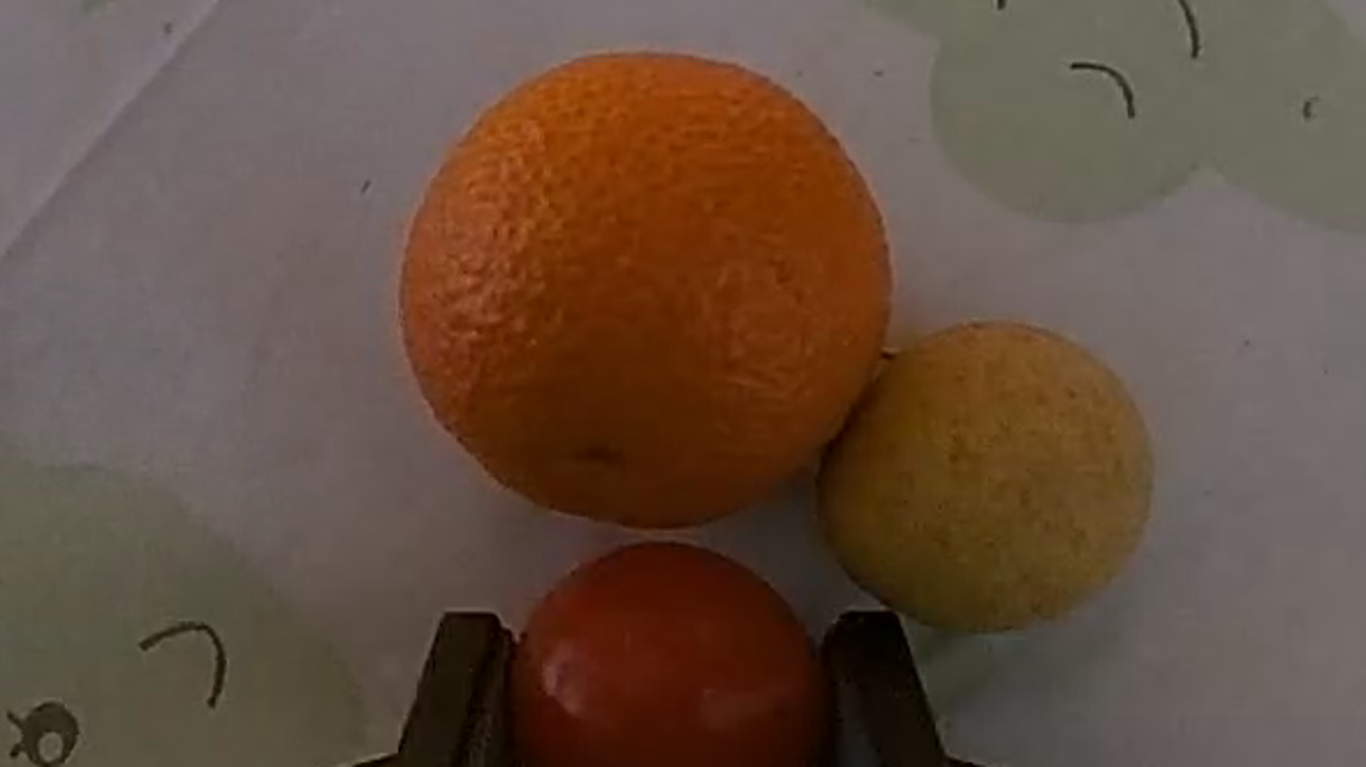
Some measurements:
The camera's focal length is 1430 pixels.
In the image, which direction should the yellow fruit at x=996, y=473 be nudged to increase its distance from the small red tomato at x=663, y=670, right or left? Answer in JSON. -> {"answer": "right"}
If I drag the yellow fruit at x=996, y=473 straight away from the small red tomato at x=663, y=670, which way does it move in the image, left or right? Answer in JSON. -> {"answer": "right"}
